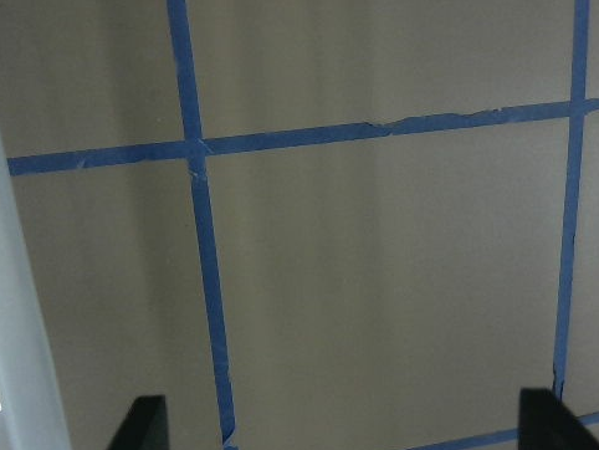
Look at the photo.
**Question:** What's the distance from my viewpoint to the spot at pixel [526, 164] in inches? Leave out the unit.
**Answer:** 14.4

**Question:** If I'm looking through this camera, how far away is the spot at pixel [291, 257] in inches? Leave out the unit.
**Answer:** 14.1

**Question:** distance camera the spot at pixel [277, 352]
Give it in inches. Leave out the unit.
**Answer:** 14.9

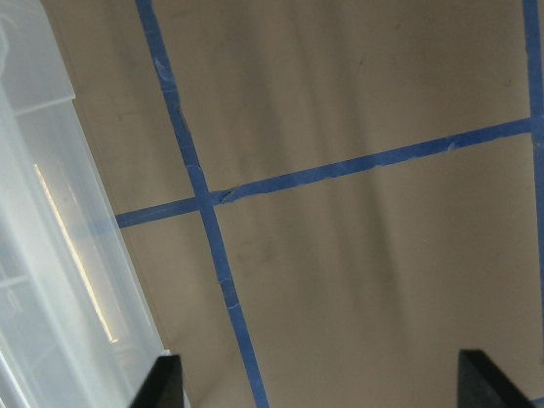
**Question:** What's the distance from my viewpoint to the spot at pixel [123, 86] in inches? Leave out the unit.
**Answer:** 11.4

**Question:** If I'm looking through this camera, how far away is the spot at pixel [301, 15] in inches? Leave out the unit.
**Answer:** 11.0

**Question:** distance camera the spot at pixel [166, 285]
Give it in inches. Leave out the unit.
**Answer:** 13.1

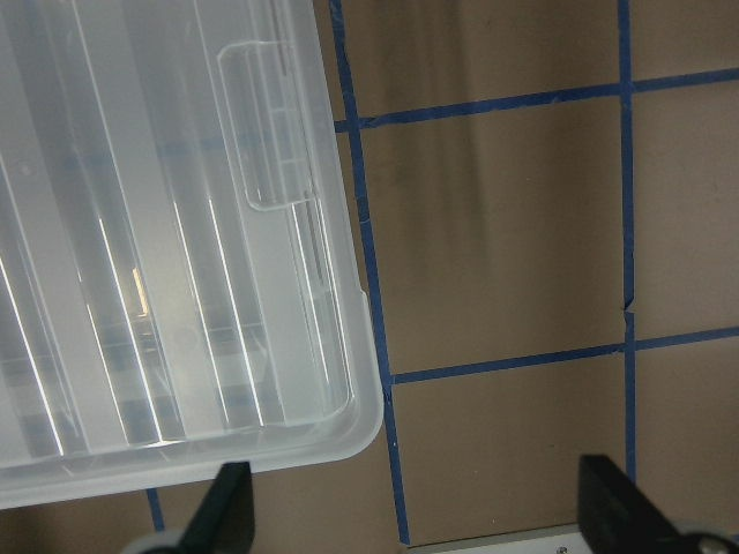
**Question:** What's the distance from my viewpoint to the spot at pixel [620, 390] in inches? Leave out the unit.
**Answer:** 20.8

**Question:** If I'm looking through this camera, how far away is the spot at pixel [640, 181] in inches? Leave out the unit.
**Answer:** 18.9

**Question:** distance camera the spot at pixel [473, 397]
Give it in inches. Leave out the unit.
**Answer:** 20.6

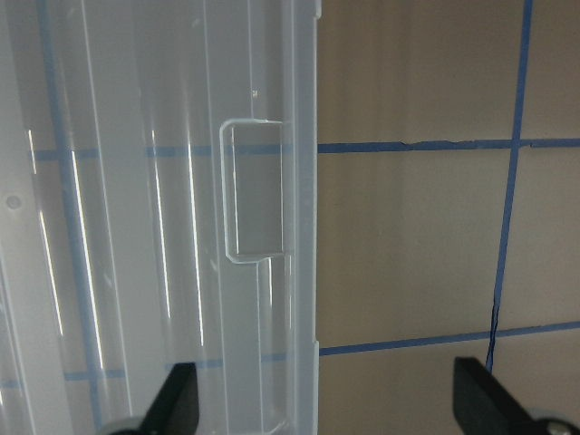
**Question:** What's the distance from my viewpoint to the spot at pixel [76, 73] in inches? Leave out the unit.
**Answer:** 15.1

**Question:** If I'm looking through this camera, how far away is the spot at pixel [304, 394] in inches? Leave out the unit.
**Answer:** 11.1

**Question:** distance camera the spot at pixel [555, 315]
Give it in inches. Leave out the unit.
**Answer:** 21.3

